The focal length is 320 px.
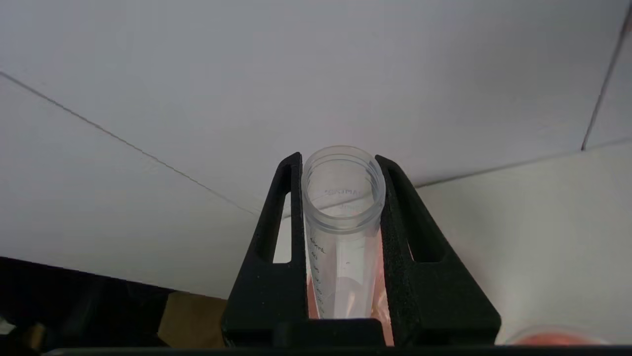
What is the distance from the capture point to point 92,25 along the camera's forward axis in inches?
7.99

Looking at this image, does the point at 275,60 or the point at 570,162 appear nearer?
the point at 275,60

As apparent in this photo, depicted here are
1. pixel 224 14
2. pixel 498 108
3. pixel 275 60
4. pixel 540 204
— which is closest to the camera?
pixel 224 14

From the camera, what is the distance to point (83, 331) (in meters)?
0.739

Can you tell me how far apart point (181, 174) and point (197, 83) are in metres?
0.146

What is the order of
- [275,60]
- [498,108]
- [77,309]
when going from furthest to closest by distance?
[77,309] → [498,108] → [275,60]

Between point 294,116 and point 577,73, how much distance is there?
0.727 ft

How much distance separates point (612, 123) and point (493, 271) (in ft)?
0.572

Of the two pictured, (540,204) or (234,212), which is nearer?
(540,204)

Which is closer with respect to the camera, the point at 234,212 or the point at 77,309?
the point at 234,212

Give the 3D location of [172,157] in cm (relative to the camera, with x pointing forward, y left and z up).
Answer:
(33.1, 14.6, 1.8)

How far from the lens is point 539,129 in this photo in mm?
296

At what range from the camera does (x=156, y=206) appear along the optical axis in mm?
425

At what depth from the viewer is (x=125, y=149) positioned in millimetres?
316

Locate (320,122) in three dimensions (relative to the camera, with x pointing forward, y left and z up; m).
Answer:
(0.287, -0.007, 0.047)

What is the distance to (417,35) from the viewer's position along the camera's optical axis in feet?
0.686

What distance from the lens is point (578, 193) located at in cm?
31.2

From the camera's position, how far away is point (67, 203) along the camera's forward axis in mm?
411

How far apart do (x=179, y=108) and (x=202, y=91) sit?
32mm

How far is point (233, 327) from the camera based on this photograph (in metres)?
0.065

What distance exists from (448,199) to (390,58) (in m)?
0.210

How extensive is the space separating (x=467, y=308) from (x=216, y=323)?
58.00 inches

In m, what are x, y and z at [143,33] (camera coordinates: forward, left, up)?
(0.208, 0.111, 0.093)
